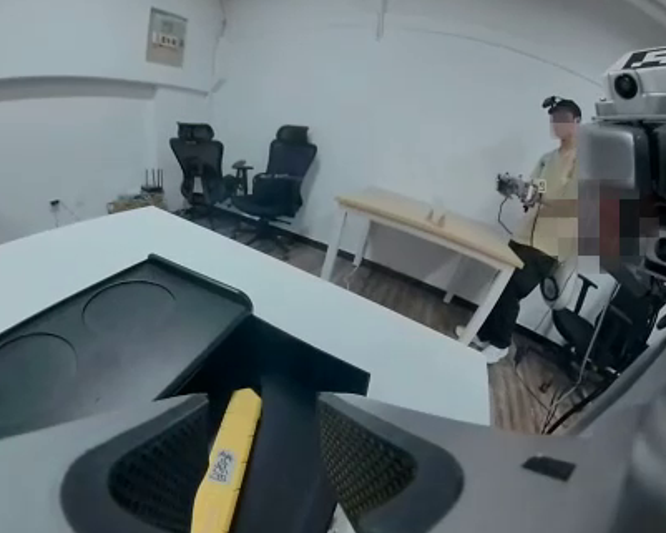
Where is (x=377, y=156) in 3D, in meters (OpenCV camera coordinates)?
(0.416, -0.945, 2.149)

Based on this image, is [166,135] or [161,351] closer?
[161,351]

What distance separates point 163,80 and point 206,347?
2.922 meters

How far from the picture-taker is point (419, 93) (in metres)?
1.856

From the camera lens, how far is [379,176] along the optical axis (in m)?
2.206

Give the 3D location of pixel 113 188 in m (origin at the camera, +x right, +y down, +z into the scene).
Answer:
(-2.080, -0.814, 1.779)

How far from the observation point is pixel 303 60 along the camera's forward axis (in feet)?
6.537

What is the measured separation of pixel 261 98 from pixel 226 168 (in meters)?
0.900

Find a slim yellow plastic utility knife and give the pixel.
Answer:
(228,474)

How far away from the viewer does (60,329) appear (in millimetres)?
112

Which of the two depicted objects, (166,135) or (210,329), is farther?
(166,135)

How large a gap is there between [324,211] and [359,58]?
56.37 inches

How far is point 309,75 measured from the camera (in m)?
2.037

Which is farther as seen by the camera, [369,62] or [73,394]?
[369,62]

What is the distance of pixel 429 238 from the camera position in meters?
1.271

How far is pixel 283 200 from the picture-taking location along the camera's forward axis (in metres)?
2.110

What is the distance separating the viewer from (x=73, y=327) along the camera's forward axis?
0.119m

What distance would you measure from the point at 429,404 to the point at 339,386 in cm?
14.1
